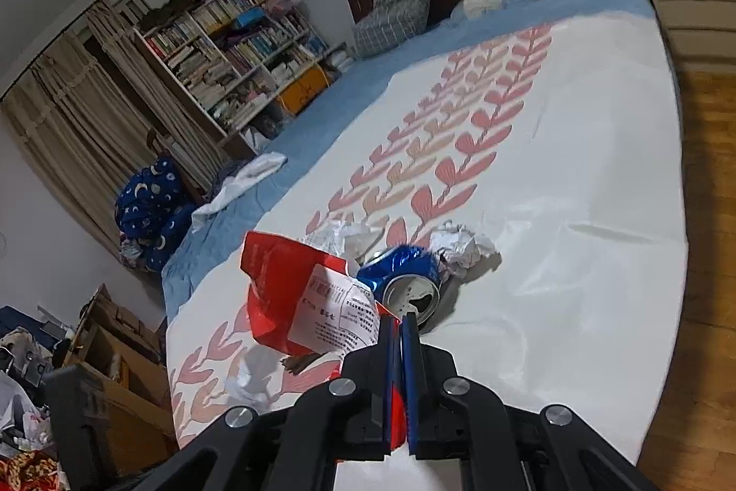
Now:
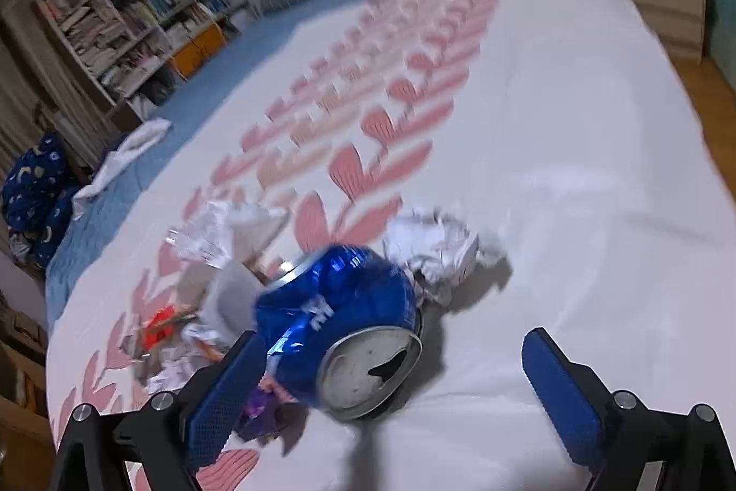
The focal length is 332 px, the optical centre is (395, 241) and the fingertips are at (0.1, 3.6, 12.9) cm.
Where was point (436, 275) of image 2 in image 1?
[451, 258]
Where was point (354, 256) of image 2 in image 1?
[415, 251]
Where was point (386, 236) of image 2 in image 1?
[430, 239]
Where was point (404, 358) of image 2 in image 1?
[430, 300]
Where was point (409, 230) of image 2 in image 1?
[442, 236]
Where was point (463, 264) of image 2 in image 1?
[467, 253]
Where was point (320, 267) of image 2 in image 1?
[394, 255]
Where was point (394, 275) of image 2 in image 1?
[428, 255]
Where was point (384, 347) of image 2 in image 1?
[417, 288]
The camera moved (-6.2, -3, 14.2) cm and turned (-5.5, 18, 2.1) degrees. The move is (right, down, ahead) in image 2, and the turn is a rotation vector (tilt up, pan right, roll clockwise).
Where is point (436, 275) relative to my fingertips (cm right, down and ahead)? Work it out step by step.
In image 1: (451, 258)
Lens distortion: small
Without the rotation = (451, 258) rotated by (5.5, -18, -2.1) degrees = (346, 226)
Parallax in x = 346 − 436 = -90 px
Pixels from centre = 346 − 395 = -49 px
Depth = (focal length × move right − pixels from centre × move ahead) / parallax = (332 × (-6.2) − (-49) × 14.2) / (-90) = (-2058.4 − (-695.8)) / (-90) = -1362.6 / (-90) = 15.1 cm
Right of the camera = (x − centre x) × depth / focal length = (436 − 395) × 15.1 / 332 = 1.9 cm
Down from the camera = (y − centre y) × depth / focal length = (275 − 241) × 15.1 / 332 = 1.5 cm
From the fingertips = (right, down, depth) − fingertips = (1.9, 1.5, 15.1) − (0.1, 3.6, 12.9) = (1.8, -2.1, 2.2) cm
Between the fingers? no
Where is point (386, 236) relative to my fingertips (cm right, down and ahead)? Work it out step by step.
In image 1: (430, 239)
Lens distortion: small
Without the rotation = (430, 239) rotated by (5.5, -18, -2.1) degrees = (324, 207)
Parallax in x = 324 − 386 = -62 px
Pixels from centre = 324 − 395 = -71 px
Depth = (focal length × move right − pixels from centre × move ahead) / parallax = (332 × (-6.2) − (-71) × 14.2) / (-62) = (-2058.4 − (-1008.2)) / (-62) = -1050.2 / (-62) = 16.9 cm
Right of the camera = (x − centre x) × depth / focal length = (386 − 395) × 16.9 / 332 = -0.5 cm
Down from the camera = (y − centre y) × depth / focal length = (236 − 241) × 16.9 / 332 = -0.3 cm
From the fingertips = (right, down, depth) − fingertips = (-0.5, -0.3, 16.9) − (0.1, 3.6, 12.9) = (-0.6, -3.9, 4.0) cm
Between the fingers? no
